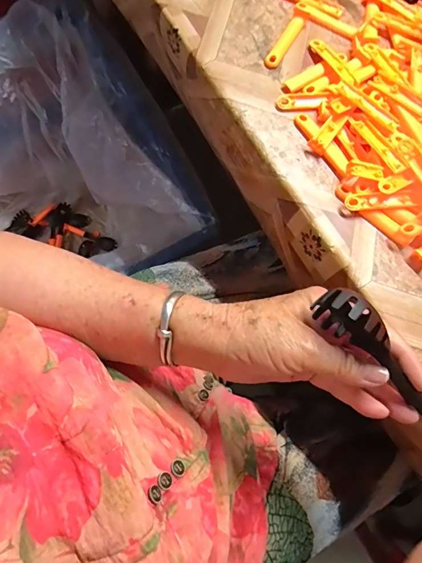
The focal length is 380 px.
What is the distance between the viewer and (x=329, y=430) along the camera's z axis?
0.42 meters

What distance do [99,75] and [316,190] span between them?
58.6 cm

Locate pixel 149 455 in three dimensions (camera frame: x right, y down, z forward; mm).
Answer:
(-43, 120, 259)

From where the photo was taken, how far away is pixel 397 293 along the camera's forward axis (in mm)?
305

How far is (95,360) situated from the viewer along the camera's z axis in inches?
10.16

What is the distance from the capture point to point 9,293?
0.819ft

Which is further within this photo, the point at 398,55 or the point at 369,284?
the point at 398,55

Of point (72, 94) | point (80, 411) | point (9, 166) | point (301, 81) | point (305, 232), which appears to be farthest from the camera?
point (9, 166)

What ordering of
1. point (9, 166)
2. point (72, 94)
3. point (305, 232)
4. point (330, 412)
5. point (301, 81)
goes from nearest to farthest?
point (305, 232), point (301, 81), point (330, 412), point (72, 94), point (9, 166)

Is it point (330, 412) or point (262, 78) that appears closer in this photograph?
point (262, 78)

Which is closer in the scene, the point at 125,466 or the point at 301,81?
the point at 125,466

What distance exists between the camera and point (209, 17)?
15.17 inches

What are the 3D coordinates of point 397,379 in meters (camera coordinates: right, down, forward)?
(0.123, 0.065, 0.248)

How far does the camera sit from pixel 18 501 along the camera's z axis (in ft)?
0.55

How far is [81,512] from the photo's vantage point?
0.18m

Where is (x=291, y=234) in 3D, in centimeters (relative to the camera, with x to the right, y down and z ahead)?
(7.6, -4.4, 35.5)

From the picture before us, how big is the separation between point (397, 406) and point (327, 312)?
0.261ft

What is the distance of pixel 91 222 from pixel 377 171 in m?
0.89

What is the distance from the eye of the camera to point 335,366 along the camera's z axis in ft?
0.77

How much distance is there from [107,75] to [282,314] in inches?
26.26

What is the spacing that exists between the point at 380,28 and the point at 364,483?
18.76 inches

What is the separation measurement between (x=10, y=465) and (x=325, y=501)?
0.33 m

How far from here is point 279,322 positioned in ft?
0.79
